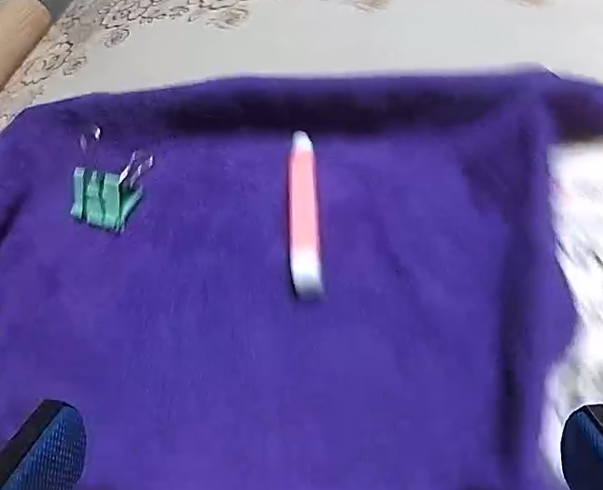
1. depth of the spot at pixel x=252, y=288
[centimeters]
24.7 centimeters.
2. How far does the camera sit from the spot at pixel x=421, y=348 (centimeters)?
21.0 centimeters.
3. Give an estimate of the distance between the spot at pixel x=421, y=348 and the spot at pixel x=122, y=409. [centimeters]
13.1 centimeters.
